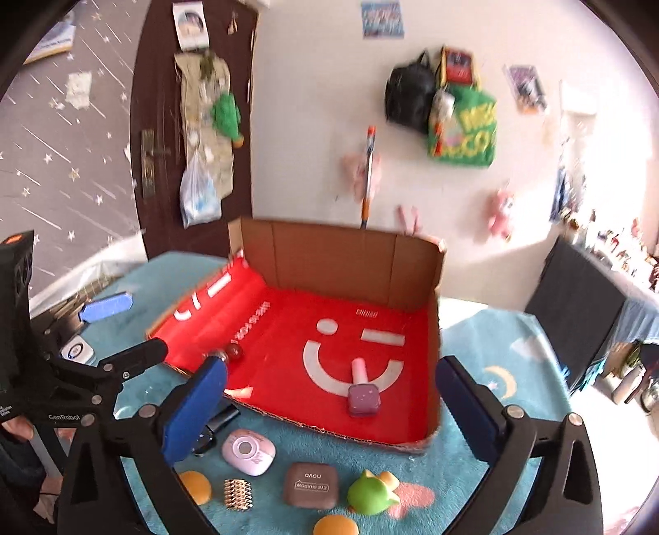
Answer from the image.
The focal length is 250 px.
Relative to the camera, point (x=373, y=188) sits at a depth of 1132 millimetres.
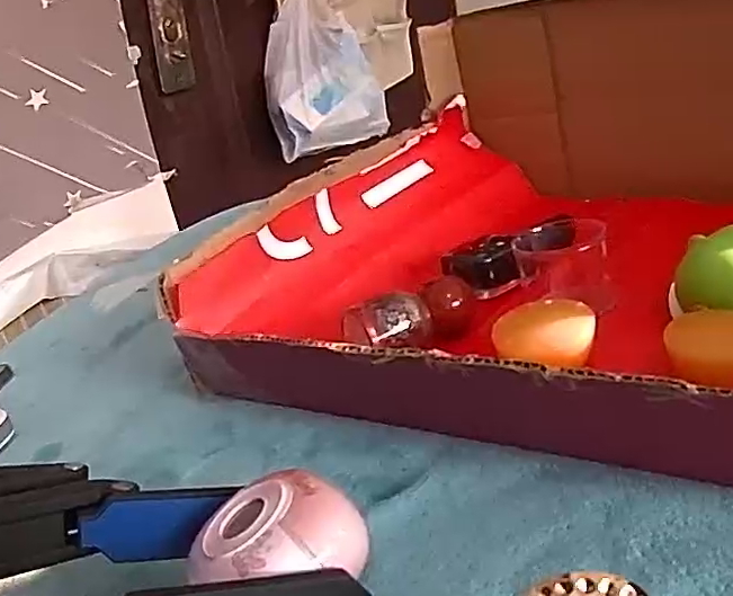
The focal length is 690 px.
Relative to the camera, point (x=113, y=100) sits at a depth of 824 millimetres.
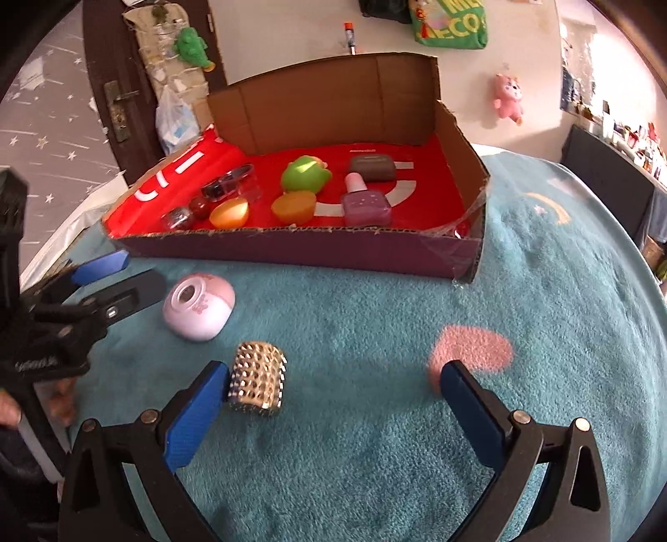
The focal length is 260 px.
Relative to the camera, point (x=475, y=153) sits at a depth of 110 millimetres.
